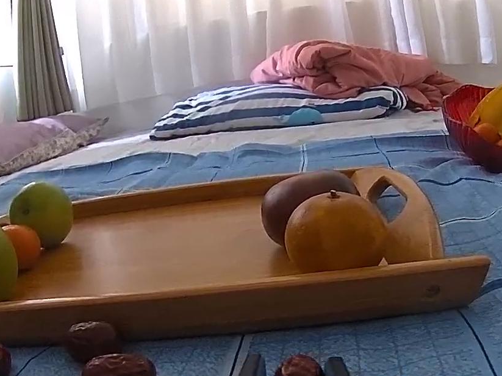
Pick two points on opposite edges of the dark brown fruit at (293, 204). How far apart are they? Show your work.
Actual size ≈ 6.0 cm
Edge pixels: (263, 226), (341, 172)
Size in the image = sqrt((341 - 263)^2 + (226 - 172)^2) = 95 px
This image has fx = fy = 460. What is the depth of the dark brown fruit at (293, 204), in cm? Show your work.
Depth = focal length * actual size / size in the image = 460 * 6.0 / 95 = 29.1 cm
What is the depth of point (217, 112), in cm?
119.9
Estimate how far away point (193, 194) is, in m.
0.44
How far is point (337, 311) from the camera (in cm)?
21.8
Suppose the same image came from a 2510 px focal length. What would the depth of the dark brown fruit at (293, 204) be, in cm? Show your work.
Depth = focal length * actual size / size in the image = 2510 * 6.0 / 95 = 158.5 cm
